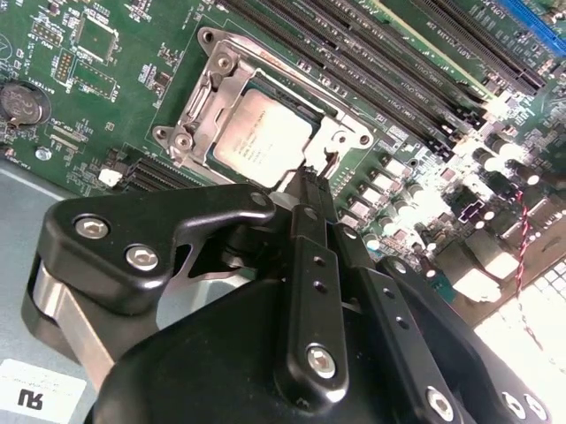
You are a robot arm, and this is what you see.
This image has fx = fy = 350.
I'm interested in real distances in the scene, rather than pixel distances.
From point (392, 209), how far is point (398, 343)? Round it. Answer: 0.14 m
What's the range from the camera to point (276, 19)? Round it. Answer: 0.16 m
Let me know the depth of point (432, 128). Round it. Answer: 0.18 m
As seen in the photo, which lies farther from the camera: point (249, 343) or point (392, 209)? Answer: point (392, 209)
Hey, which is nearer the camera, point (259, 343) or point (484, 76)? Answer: point (259, 343)
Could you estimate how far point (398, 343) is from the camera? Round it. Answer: 0.08 m
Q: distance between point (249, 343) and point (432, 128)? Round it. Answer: 0.16 m
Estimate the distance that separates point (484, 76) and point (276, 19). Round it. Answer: 0.11 m
